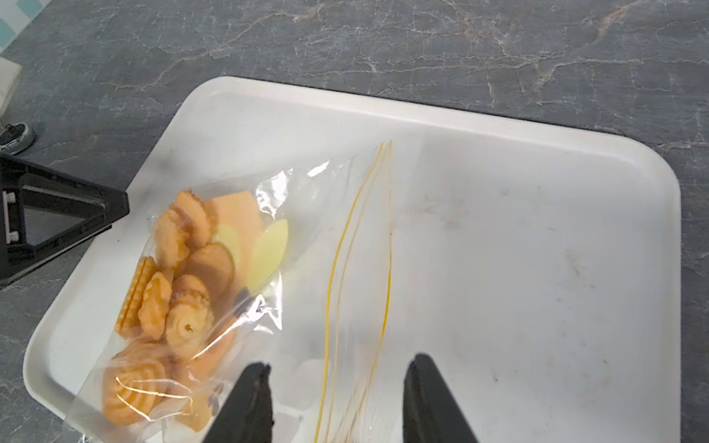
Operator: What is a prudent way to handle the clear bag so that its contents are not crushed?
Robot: Grip the empty plastic gently.
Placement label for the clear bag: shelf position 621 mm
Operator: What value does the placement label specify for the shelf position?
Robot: 621 mm
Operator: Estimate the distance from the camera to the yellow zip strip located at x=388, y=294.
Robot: 293 mm
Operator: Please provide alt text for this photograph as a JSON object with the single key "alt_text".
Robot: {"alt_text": "A clear plastic bag of orange and yellow food-like pieces lying on a white tray, with black gripper parts at the edges of the view."}
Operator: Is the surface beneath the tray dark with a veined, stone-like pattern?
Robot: Yes, it is.
